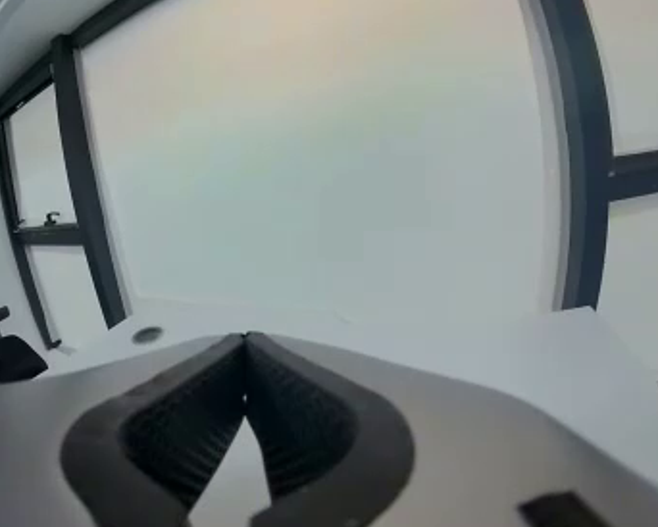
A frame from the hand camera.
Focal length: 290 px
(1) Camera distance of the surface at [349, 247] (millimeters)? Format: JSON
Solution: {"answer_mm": 856}
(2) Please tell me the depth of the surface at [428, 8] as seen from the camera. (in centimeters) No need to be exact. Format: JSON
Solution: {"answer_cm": 58}
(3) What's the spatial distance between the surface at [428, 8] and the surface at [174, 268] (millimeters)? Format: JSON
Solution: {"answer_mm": 1180}
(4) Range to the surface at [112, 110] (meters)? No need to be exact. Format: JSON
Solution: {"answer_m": 0.80}
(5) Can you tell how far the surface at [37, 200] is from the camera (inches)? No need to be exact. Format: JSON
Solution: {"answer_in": 41}
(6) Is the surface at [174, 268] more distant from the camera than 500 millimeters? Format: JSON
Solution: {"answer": true}
